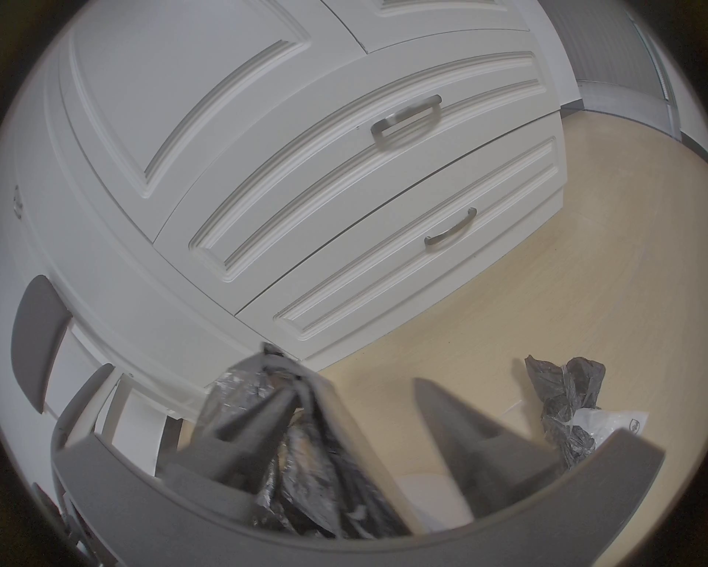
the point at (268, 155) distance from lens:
19.0 centimetres
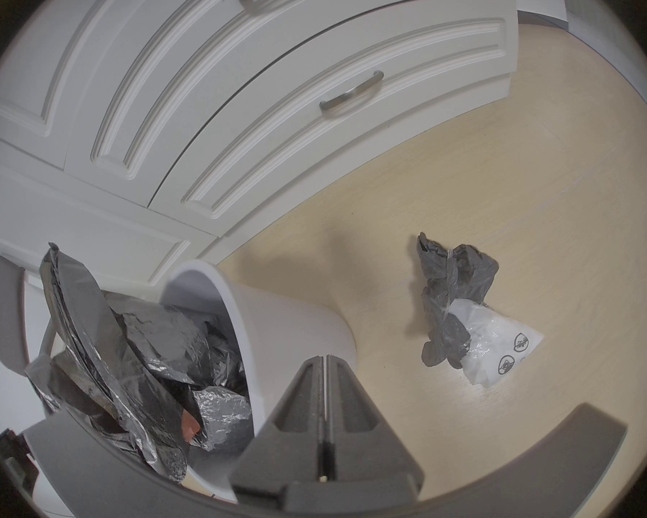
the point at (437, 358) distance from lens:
17.5 centimetres
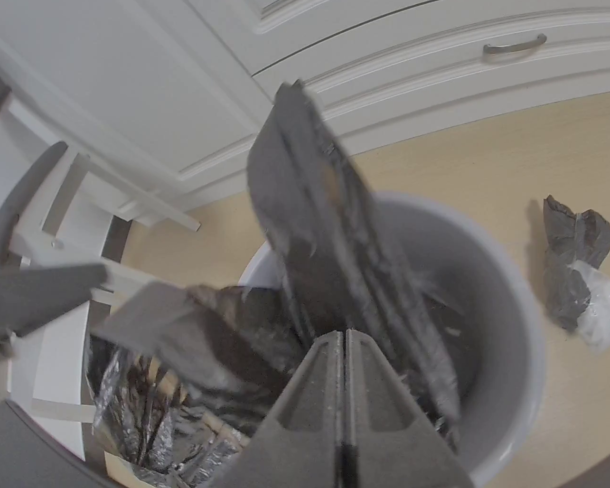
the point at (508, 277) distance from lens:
11.4 centimetres
